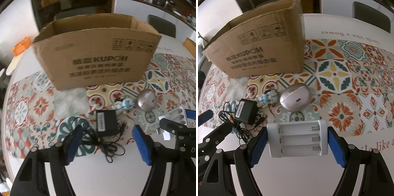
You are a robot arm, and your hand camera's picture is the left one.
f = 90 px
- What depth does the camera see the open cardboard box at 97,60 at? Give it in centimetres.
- Approx. 15.8 cm.
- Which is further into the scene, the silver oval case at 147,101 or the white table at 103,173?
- The silver oval case.
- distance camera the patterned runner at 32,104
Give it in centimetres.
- Approx. 20.6 cm.
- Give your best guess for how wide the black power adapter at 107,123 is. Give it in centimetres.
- Approx. 4.3 cm.
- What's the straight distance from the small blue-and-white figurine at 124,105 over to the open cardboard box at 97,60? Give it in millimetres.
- Approx. 107 mm.
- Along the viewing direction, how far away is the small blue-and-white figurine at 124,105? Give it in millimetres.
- Approx. 198 mm.
